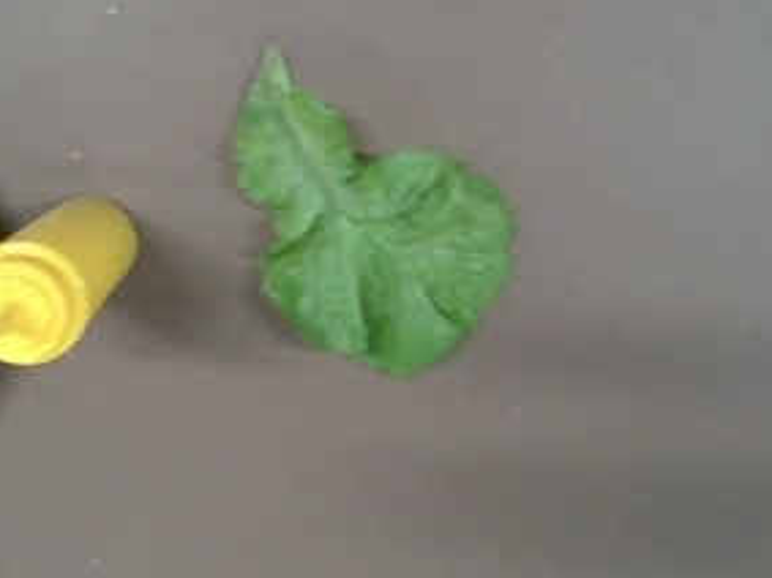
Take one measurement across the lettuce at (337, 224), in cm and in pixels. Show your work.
Actual span ~ 14.7 cm
Edge pixels: (232, 160), (484, 313)
Span in the image = sqrt((484 - 232)**2 + (313 - 160)**2) = 295 px
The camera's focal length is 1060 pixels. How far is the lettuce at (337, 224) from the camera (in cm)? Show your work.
Depth = focal length * actual span / span in the image = 1060 * 14.7 / 295 = 52.8 cm
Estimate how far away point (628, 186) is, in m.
0.529
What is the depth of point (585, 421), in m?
0.549
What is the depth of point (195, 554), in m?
0.563
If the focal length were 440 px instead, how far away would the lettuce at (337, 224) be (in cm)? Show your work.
Depth = focal length * actual span / span in the image = 440 * 14.7 / 295 = 21.9 cm
